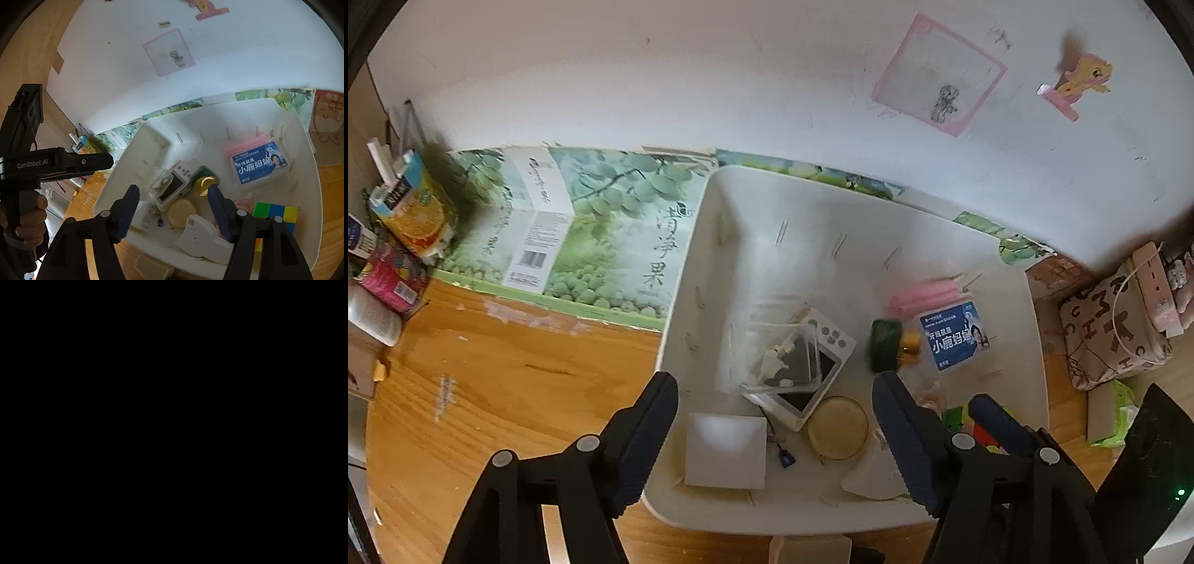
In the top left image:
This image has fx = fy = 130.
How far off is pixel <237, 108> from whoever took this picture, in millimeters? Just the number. 198
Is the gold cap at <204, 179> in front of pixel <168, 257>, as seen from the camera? nope
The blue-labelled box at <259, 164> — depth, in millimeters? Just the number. 159
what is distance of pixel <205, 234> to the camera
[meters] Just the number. 0.136
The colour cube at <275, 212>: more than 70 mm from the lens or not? yep
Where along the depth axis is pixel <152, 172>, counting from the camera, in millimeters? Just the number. 302
